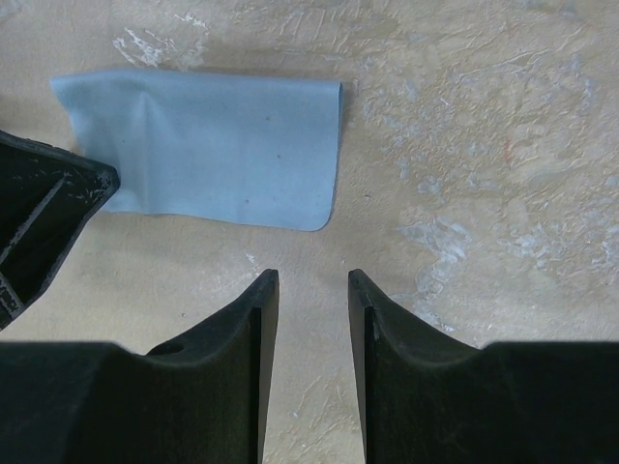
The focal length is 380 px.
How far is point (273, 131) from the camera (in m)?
0.17
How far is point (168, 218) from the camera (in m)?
0.19
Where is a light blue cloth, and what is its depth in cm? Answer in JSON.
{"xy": [233, 149], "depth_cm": 17.3}
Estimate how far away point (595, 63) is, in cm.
13.8
